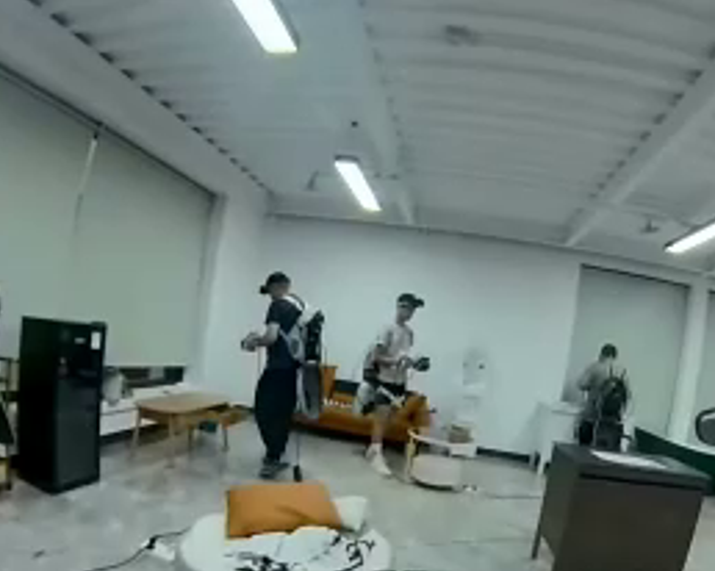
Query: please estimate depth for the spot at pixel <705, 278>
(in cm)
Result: Depth: 455.2 cm.
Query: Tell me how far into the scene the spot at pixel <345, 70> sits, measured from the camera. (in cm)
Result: The depth is 272.2 cm.
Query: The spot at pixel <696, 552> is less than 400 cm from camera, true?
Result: Yes.
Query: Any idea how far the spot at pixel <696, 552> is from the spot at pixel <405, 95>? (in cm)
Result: Around 396.6 cm.
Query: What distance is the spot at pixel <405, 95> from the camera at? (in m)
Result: Roughly 2.916 m from the viewpoint.
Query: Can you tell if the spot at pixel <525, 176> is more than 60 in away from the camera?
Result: Yes.
